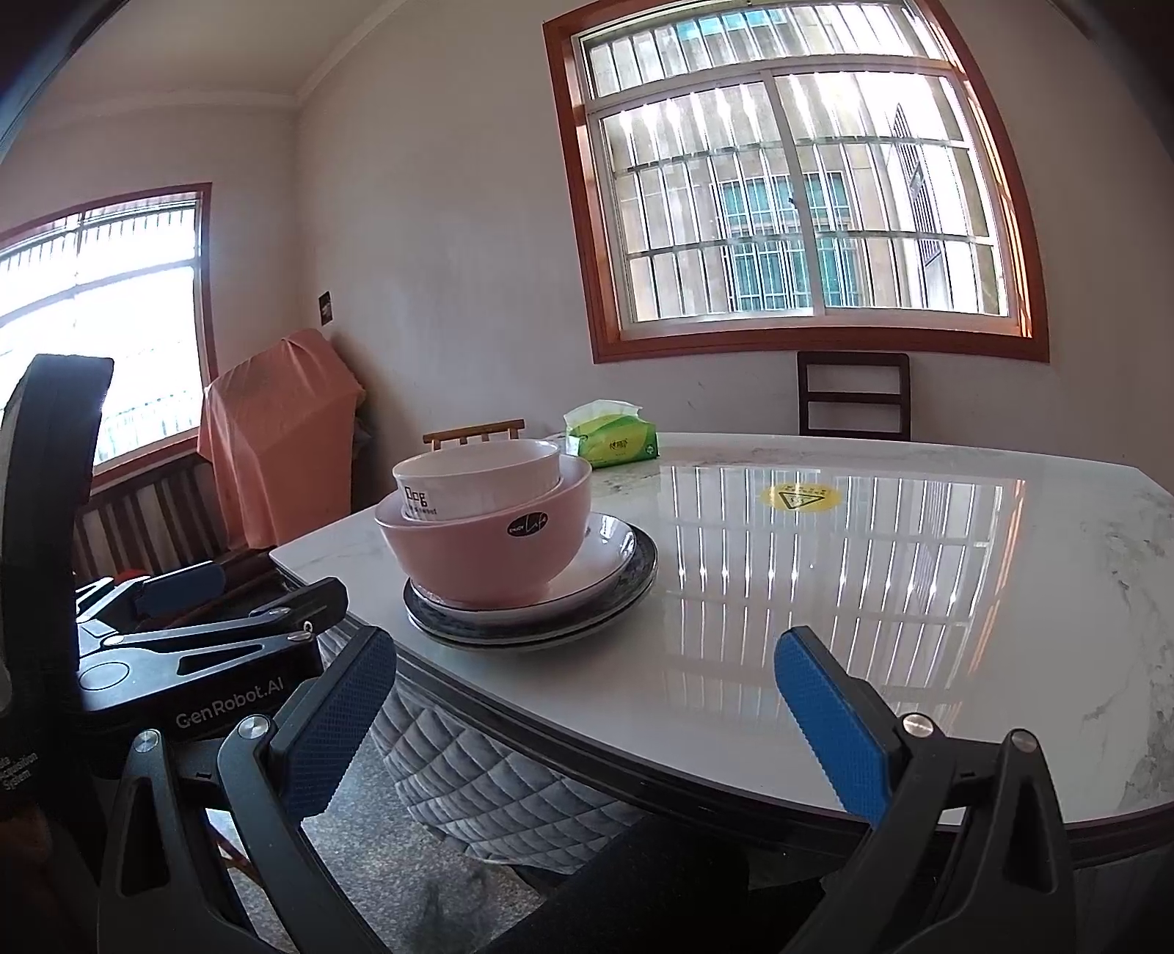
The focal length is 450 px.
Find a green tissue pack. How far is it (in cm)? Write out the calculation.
Location: (605, 432)
Edge pixels: (566, 439), (651, 425)
Apparent span = √((651 - 566)² + (439 - 425)²) = 86 px
Actual span ≈ 13.6 cm
Distance = focal length · actual span / apparent span = 450 · 13.6 / 86 = 71.2 cm
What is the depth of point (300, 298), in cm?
243.8
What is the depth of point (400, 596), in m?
0.375
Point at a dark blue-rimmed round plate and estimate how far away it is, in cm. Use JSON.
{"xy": [637, 574], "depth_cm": 30.2}
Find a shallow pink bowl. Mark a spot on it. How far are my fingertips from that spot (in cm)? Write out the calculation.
Where the fingertips would meet: at (588, 623), depth ≈ 12.9 cm
Shallow pink bowl: at (491, 561), depth ≈ 24.4 cm
Forward = object depth - fingertip depth = 24.4 - 12.9 = 11.5 cm
Right of the fingertips ≈ -5.3 cm
Down from the fingertips ≈ -0.2 cm
Distance = √(forward² + right² + down²) = √(11.5² + (-5.3)² + (-0.2)²) = 12.7 cm
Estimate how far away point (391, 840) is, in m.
0.724
